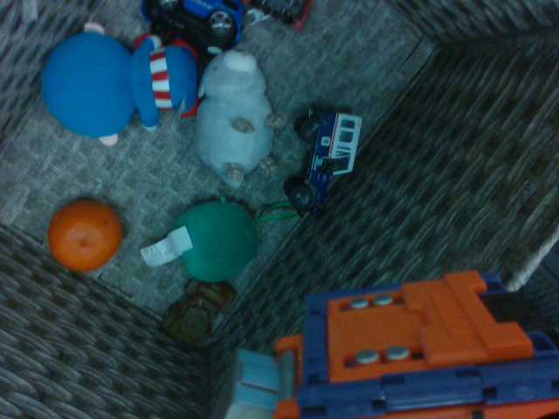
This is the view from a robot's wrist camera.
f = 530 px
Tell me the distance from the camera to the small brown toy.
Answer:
524 mm
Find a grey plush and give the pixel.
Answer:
(231,118)
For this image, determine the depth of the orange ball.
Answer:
454 mm
